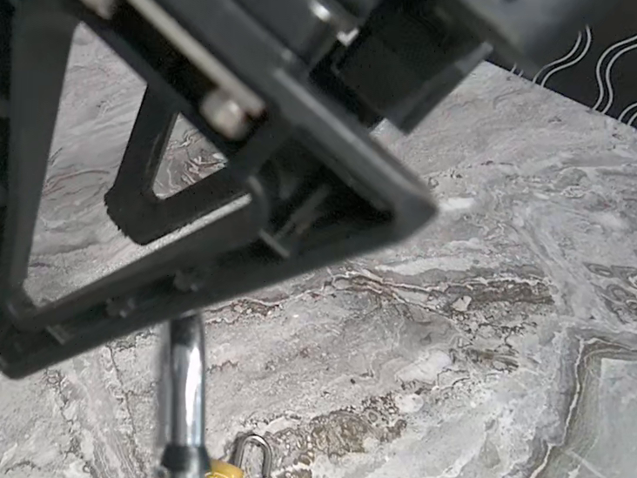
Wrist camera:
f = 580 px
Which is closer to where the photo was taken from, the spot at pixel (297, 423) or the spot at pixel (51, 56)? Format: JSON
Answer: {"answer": "spot at pixel (51, 56)"}
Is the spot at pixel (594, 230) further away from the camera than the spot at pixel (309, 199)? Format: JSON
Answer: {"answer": true}
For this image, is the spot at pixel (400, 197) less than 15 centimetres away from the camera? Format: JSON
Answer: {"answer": true}
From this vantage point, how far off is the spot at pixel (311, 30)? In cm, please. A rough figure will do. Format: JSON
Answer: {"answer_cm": 7}
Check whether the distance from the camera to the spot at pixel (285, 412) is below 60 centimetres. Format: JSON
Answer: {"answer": true}
